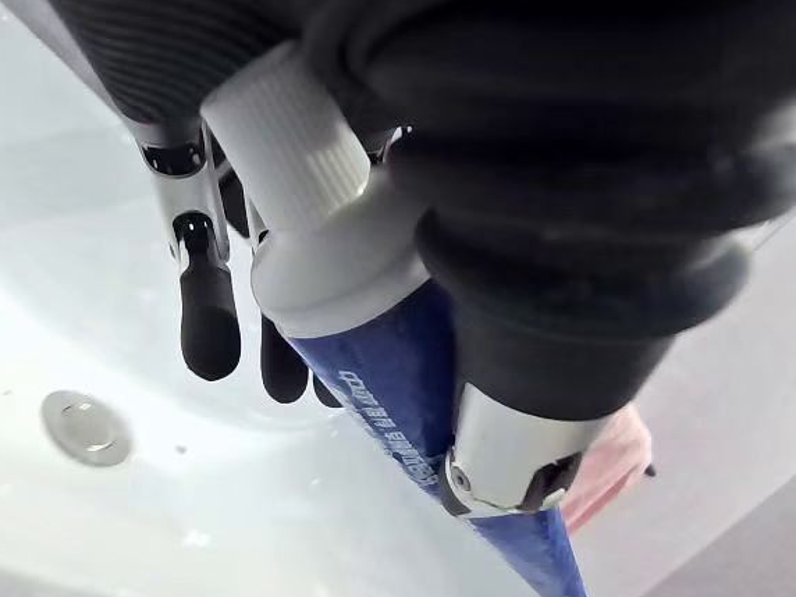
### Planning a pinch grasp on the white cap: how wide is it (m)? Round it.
My estimate is 0.02 metres.

